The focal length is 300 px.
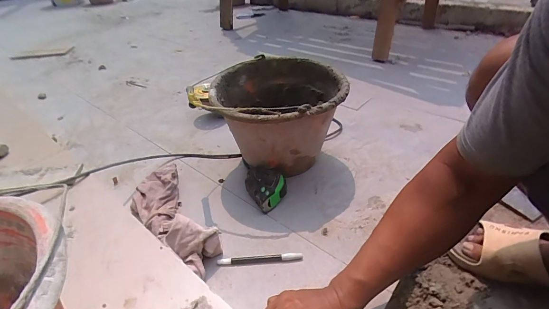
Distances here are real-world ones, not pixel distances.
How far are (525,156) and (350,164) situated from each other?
41.9 cm

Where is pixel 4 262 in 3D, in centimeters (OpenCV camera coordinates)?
(-27.8, 11.1, 30.7)

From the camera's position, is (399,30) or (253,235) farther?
(399,30)

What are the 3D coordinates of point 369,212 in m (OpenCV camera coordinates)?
(0.188, 0.115, 0.587)

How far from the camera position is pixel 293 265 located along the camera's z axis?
0.503 m

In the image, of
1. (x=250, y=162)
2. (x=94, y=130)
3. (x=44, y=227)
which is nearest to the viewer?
(x=44, y=227)

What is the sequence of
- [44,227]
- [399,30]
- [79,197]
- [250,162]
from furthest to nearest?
1. [399,30]
2. [250,162]
3. [79,197]
4. [44,227]

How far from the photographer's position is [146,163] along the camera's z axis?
0.704 metres

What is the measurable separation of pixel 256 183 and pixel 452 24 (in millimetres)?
1423

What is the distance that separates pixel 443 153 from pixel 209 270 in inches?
15.71

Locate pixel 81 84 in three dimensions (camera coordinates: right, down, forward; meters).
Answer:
(-0.695, -0.251, 1.071)

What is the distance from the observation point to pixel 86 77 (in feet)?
3.679

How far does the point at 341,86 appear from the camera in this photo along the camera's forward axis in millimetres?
615

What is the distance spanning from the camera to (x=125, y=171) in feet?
2.313

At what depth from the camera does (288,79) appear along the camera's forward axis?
72.0 cm

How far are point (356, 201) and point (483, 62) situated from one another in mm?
328

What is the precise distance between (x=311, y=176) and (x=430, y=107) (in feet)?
1.498

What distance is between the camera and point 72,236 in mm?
452

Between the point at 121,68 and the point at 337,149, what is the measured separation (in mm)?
909

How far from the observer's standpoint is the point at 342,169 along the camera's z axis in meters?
0.693

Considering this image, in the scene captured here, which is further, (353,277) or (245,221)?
(245,221)

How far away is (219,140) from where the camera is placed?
2.622 ft

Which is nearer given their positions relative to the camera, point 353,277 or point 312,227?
point 353,277
